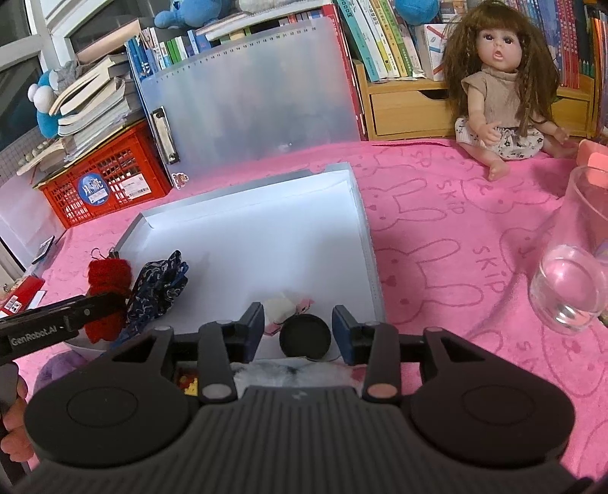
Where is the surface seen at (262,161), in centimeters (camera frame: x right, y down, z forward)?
(-6.1, -13.0, 43.6)

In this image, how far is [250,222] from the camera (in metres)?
0.32

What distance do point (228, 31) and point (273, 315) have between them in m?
0.42

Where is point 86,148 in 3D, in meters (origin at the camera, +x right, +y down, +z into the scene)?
(-0.406, -0.179, 0.401)

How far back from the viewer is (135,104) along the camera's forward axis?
385mm

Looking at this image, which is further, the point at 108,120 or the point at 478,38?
the point at 108,120

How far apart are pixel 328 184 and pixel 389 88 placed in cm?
20.3

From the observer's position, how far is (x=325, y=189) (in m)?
0.33

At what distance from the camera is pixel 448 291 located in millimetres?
196

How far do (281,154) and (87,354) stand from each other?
380 millimetres

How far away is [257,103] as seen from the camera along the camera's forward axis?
391 millimetres

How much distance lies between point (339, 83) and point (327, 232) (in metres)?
0.24

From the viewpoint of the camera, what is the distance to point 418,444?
3.9cm

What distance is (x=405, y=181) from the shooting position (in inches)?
12.49

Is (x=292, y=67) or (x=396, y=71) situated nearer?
(x=292, y=67)

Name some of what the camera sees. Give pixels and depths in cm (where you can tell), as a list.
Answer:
- small round black cap [304,336]
- clear drinking glass [570,281]
- pink bunny-print cloth [437,236]: 24.2 cm
- long-haired doll [502,87]: 26.6 cm

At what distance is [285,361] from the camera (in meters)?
0.15

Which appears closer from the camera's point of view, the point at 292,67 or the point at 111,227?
the point at 292,67
